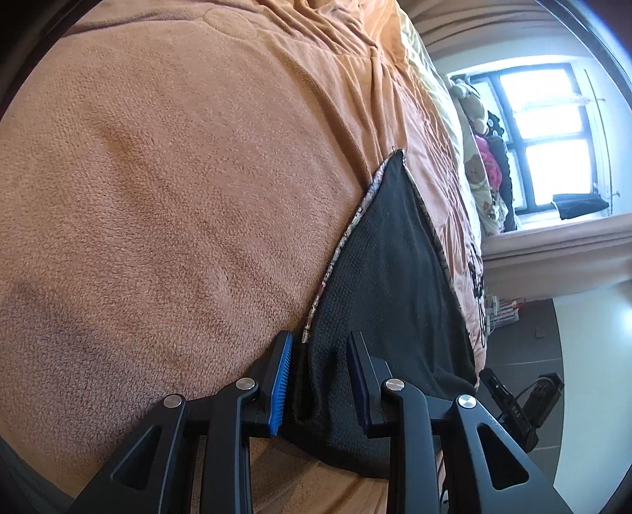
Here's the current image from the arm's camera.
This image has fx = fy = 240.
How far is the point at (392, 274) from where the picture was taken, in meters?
0.191 m.
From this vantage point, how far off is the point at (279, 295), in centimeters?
That's 11.0 cm.
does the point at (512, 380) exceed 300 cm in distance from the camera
no
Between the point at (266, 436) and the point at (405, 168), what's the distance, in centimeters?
Close to 31.0 cm.
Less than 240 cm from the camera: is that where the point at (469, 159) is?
yes
